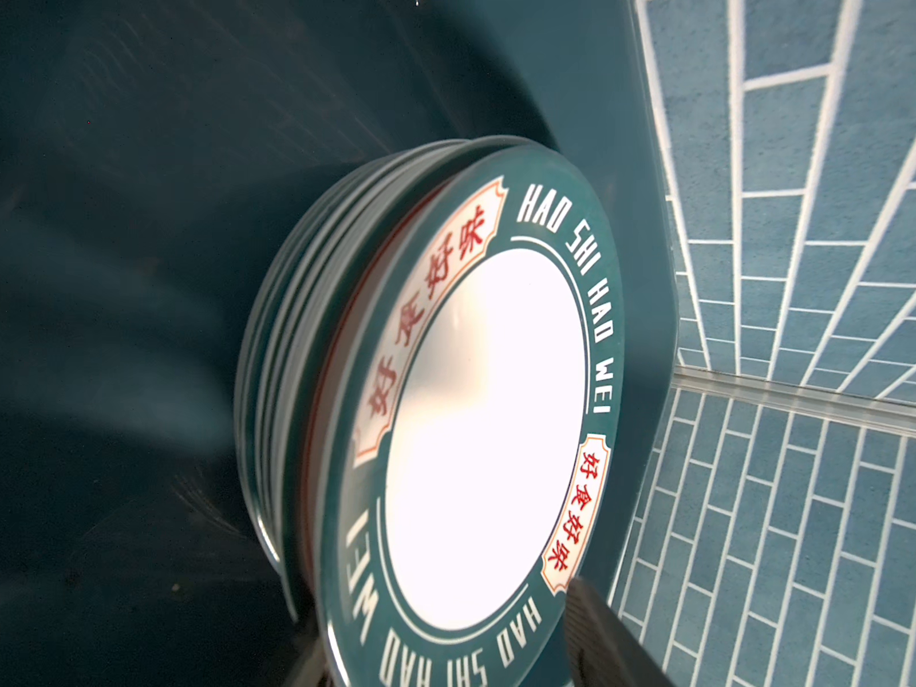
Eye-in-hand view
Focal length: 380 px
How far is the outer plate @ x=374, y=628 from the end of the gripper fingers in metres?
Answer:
0.018
